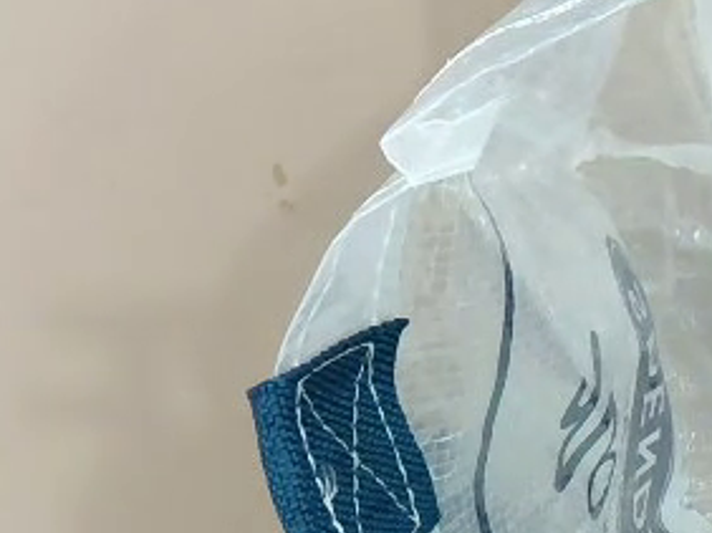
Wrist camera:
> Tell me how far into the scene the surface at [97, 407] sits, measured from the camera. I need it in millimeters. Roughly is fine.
374mm.
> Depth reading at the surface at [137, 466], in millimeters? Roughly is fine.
371mm.
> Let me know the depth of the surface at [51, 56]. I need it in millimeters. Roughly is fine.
393mm.
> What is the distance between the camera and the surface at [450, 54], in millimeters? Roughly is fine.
389mm.
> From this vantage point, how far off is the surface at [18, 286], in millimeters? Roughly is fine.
381mm.
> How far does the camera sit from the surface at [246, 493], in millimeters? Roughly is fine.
368mm.
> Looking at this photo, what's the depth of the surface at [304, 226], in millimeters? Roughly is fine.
381mm.
